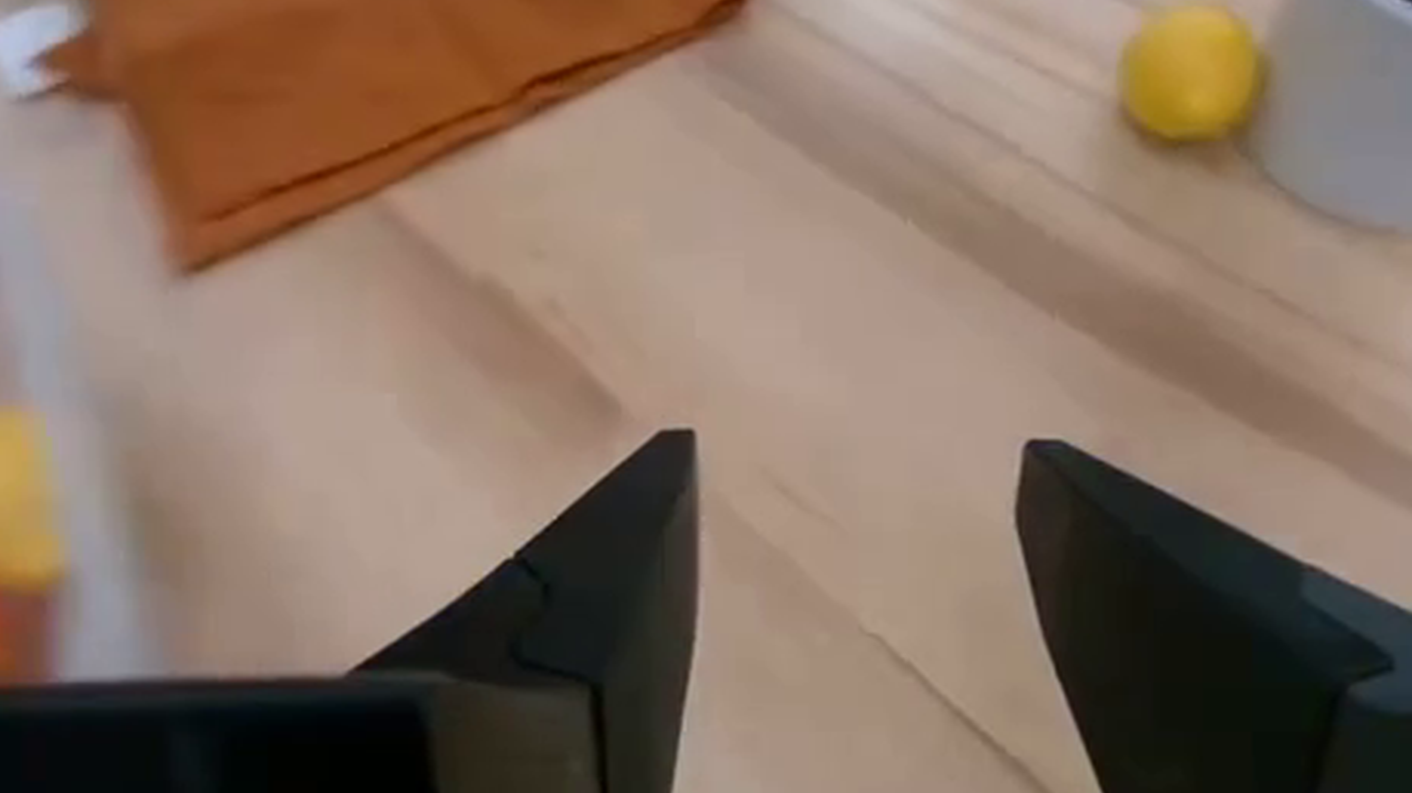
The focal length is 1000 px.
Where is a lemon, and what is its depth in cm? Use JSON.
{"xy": [1195, 72], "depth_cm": 31.8}
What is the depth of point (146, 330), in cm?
31.6
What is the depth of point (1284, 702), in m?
0.064
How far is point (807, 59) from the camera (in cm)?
37.8
